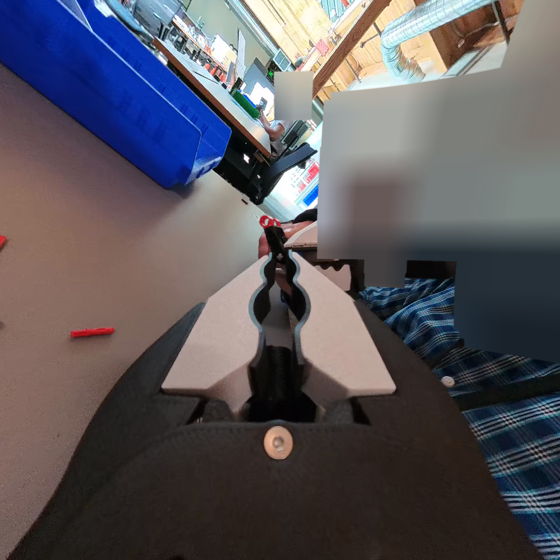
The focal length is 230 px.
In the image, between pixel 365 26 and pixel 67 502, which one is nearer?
pixel 67 502

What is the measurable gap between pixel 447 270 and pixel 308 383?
0.21 meters

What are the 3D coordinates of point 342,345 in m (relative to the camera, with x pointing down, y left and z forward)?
(0.021, -0.020, 0.076)

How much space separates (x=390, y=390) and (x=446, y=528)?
0.03m

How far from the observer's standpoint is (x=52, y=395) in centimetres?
13.1

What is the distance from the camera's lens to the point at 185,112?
0.46 m

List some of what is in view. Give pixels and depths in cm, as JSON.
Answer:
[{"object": "grey tabletop", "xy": [91, 242], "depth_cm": 21.0}, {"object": "long blue plastic bin", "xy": [121, 100], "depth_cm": 28.9}]

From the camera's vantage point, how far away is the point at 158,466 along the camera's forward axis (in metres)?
0.05

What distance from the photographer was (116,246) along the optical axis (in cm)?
22.6

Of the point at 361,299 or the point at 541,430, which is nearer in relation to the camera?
the point at 541,430

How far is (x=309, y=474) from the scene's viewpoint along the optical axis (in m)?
0.04

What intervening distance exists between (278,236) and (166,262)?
0.17 metres

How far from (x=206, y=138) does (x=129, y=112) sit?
204 millimetres

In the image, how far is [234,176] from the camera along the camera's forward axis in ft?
6.42

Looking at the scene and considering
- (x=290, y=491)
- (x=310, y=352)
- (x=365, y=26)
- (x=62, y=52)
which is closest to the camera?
(x=290, y=491)

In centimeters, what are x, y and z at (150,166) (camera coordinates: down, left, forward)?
(-16.2, 18.4, 33.4)

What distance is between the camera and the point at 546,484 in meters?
0.15

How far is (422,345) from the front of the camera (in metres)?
0.27
